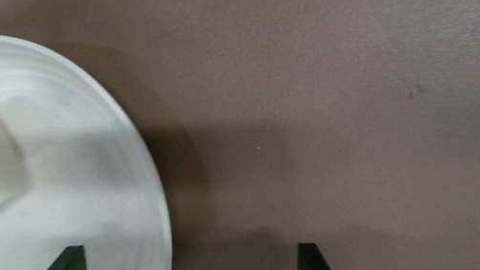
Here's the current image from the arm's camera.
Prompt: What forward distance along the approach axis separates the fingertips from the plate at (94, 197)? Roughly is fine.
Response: roughly 3 centimetres

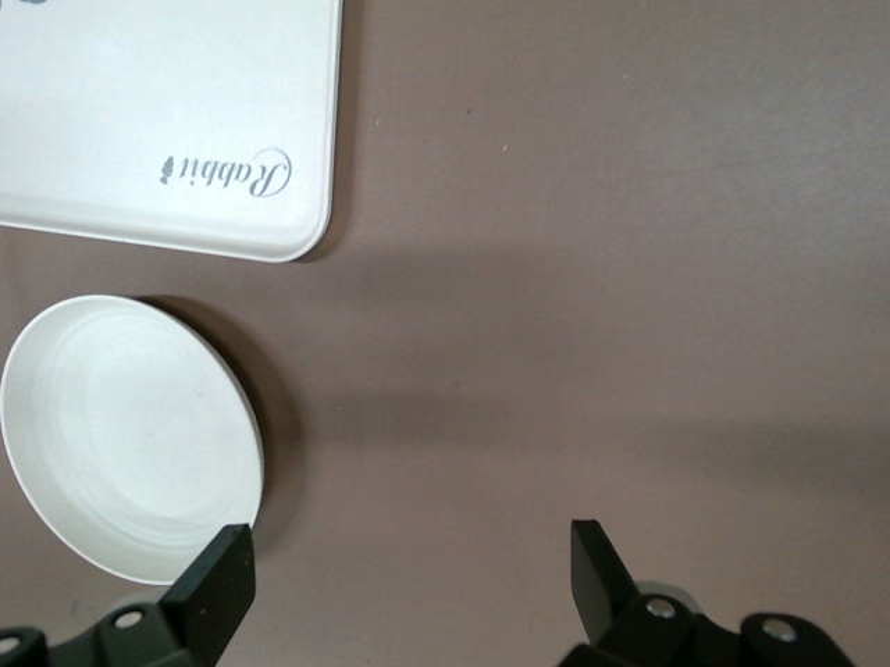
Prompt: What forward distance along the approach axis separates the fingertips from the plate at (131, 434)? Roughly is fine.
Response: roughly 20 centimetres

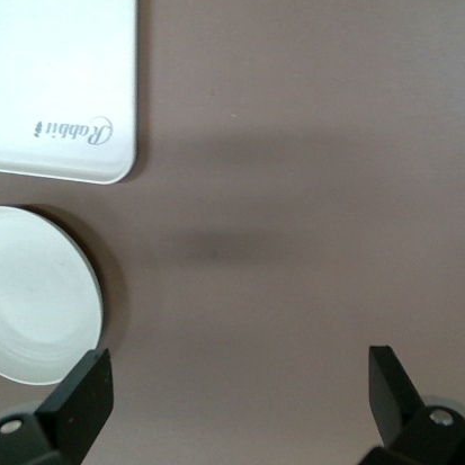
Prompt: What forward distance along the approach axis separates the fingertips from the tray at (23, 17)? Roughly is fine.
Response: roughly 27 centimetres

